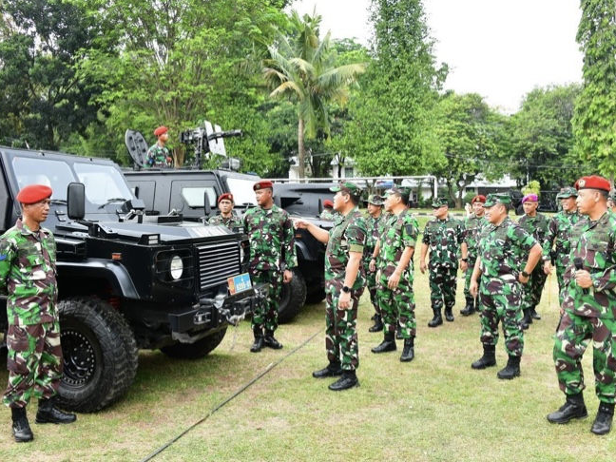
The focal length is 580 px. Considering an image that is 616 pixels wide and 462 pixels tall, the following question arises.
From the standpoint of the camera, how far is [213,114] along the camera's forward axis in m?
17.2

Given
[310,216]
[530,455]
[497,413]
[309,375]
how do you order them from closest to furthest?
[530,455]
[497,413]
[309,375]
[310,216]

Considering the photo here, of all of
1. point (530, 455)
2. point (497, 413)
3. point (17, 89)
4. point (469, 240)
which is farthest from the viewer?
point (17, 89)

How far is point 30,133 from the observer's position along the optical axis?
25.4 meters

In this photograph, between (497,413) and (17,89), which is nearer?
(497,413)

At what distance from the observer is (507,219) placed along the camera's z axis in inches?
214

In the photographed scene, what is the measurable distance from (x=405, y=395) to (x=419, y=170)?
1760cm

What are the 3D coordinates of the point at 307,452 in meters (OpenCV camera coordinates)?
(0.00, 1.39, 3.62)

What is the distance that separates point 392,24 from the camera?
2050cm

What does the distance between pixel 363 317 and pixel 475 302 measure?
158 centimetres

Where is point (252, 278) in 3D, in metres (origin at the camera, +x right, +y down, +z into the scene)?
(-0.57, 0.48, 5.93)

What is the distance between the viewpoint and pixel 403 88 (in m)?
20.6

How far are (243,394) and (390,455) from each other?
5.16 feet

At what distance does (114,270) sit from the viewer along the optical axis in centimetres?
409

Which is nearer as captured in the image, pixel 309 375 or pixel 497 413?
pixel 497 413

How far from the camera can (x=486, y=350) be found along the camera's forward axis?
5.46m

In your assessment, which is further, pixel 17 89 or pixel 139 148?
pixel 17 89

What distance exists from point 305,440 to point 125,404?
1563 mm

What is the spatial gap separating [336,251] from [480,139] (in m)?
40.1

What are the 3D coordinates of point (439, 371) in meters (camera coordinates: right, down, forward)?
(1.23, 1.31, 5.41)

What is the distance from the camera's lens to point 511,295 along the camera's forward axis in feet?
16.9

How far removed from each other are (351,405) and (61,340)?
2.28m

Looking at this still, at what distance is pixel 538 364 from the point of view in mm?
5602
